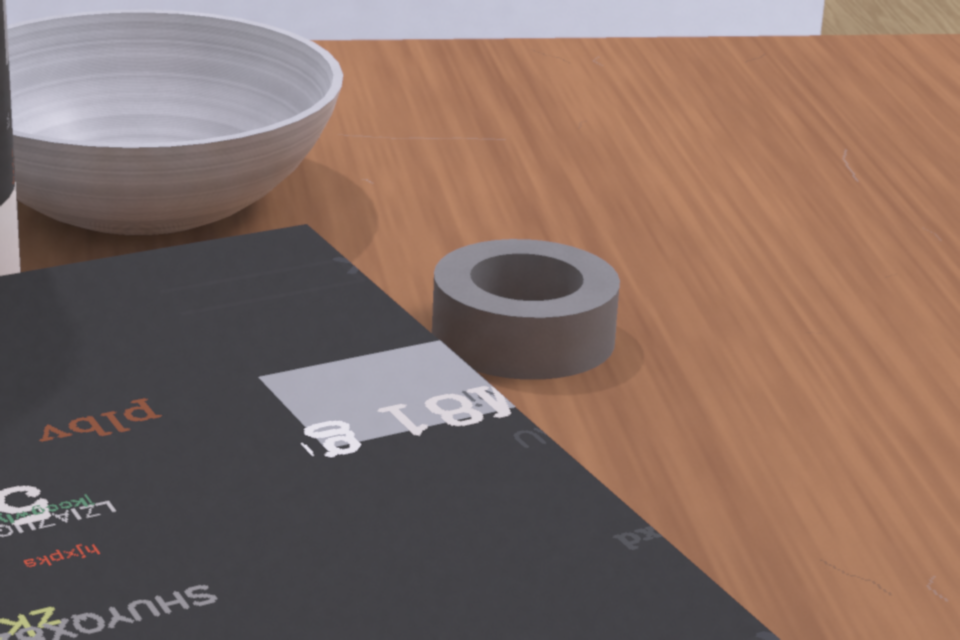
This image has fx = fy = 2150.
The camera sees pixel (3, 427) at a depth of 48.7 centimeters.
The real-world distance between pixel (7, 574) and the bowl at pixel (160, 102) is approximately 31.9 centimeters.
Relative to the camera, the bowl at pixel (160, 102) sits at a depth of 72.6 centimeters.
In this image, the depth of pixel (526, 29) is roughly 291.1 centimeters.
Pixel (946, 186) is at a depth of 73.3 centimeters.
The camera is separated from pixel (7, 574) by 43.3 centimeters.
